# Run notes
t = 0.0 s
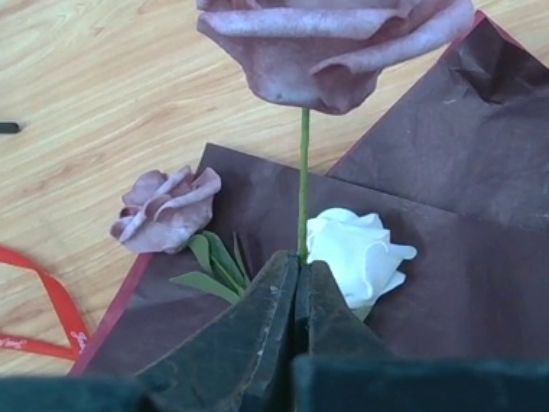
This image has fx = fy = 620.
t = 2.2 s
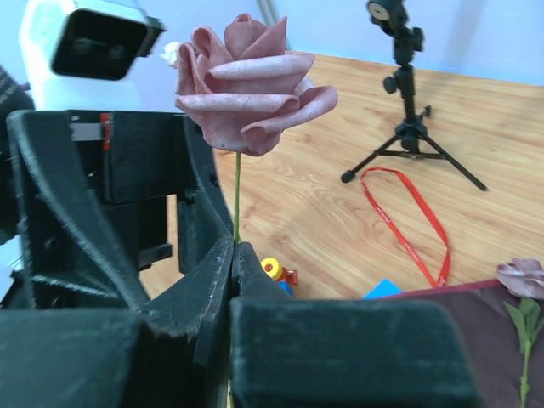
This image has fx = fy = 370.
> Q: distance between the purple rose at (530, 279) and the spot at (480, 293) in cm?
around 5.0 centimetres
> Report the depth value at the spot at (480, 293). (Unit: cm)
around 39.6 centimetres
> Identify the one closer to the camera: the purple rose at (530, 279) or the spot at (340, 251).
the purple rose at (530, 279)
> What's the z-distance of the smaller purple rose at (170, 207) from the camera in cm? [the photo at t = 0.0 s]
around 28.7 centimetres
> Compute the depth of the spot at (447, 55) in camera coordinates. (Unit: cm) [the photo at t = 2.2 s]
around 65.1 centimetres
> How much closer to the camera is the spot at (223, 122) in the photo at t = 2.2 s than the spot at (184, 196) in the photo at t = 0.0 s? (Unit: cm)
17.3 centimetres
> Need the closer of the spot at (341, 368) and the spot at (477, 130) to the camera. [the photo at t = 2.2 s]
the spot at (341, 368)
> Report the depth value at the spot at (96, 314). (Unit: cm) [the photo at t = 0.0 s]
around 32.7 centimetres
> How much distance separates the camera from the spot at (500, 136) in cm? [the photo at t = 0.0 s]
around 27.2 centimetres
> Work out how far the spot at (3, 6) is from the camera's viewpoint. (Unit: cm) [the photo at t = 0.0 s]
around 43.9 centimetres
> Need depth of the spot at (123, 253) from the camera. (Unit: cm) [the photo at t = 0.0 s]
around 33.5 centimetres
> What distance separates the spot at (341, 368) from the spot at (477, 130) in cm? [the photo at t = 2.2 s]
around 61.3 centimetres
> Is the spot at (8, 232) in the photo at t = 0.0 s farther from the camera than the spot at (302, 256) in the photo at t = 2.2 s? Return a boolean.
false
